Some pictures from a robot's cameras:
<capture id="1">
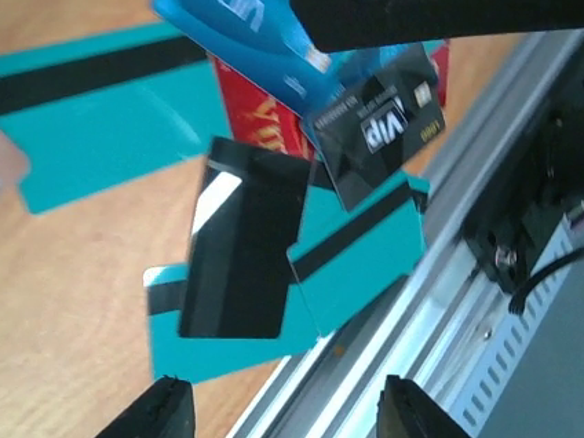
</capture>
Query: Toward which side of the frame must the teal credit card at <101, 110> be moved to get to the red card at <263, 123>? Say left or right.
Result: right
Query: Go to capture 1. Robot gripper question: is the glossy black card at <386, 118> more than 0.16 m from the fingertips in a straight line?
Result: yep
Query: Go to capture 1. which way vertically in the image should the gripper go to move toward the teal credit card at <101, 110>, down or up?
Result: up
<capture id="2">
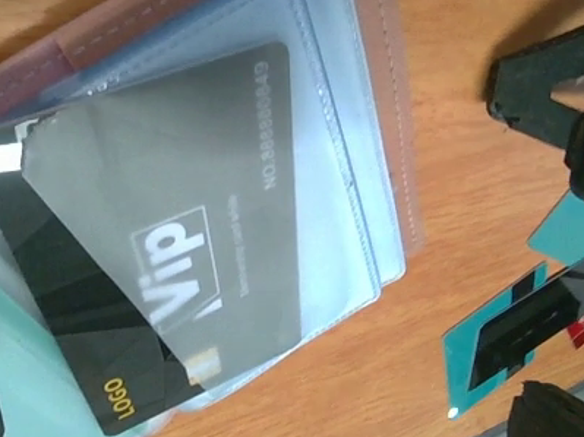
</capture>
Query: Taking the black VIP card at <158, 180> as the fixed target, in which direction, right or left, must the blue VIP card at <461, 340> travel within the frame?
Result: left
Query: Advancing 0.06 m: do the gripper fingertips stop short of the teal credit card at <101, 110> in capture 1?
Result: yep
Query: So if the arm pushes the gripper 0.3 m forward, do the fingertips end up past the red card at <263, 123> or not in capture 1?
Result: yep
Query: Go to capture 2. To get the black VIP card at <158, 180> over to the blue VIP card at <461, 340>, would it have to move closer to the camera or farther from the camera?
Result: farther
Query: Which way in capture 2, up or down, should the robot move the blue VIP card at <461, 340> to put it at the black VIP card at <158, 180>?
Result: up
